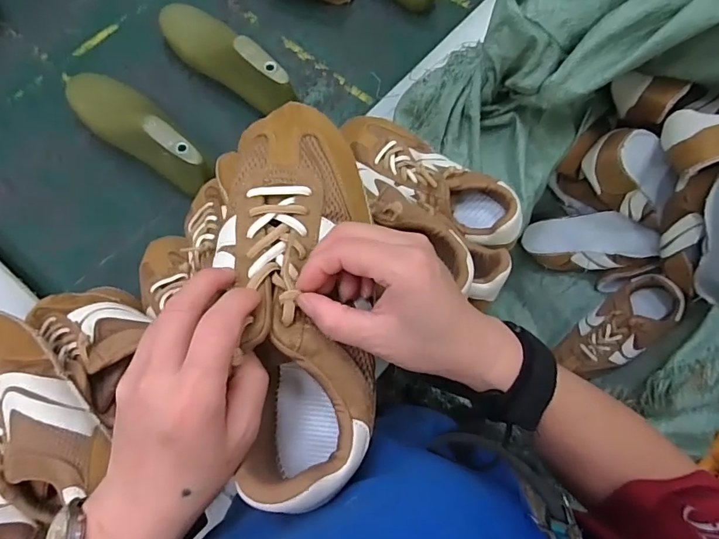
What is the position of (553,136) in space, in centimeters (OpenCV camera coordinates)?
(27.4, -18.7, 66.1)

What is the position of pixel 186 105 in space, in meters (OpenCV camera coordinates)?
(-0.261, -0.247, 0.708)

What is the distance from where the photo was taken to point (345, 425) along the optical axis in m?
0.268

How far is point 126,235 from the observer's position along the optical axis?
2.014ft

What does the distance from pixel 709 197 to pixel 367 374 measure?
599 millimetres

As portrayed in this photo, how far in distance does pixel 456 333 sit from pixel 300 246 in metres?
0.107

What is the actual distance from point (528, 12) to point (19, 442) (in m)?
0.642

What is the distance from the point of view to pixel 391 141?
59.3cm

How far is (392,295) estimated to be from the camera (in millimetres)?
243

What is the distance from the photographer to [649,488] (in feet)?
0.925

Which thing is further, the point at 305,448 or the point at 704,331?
the point at 704,331

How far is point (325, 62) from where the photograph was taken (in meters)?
0.746

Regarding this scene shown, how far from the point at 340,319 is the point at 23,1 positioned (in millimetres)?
865

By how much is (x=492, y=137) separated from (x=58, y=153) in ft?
2.027

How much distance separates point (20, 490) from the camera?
396 mm

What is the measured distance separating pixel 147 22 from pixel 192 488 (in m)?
0.772

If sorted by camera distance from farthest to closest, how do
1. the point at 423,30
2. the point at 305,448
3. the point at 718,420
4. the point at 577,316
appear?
the point at 577,316 → the point at 423,30 → the point at 718,420 → the point at 305,448

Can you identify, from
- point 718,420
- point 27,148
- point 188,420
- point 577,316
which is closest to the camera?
point 188,420

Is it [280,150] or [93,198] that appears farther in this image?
[93,198]

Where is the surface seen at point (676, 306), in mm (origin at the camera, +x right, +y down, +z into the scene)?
(529, 61, 781)

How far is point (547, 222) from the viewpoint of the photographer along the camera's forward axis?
0.835m

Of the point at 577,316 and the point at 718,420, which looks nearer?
the point at 718,420

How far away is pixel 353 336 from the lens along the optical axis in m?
0.253
